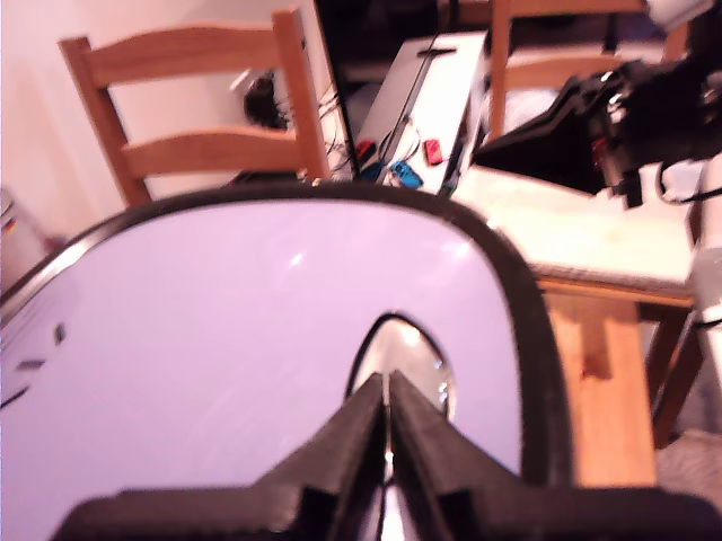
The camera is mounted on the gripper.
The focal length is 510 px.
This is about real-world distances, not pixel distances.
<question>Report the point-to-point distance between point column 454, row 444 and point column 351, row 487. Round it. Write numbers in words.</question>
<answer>two centimetres</answer>
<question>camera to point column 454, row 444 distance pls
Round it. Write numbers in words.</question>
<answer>nine centimetres</answer>
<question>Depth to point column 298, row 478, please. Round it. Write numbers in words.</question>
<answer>eight centimetres</answer>
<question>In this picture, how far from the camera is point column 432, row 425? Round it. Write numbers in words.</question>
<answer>ten centimetres</answer>
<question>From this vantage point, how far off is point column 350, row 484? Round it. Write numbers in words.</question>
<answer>eight centimetres</answer>
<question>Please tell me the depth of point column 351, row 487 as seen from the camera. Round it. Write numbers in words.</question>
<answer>eight centimetres</answer>
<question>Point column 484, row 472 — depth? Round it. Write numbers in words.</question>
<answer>eight centimetres</answer>
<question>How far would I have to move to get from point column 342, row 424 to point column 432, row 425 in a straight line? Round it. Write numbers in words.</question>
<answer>two centimetres</answer>
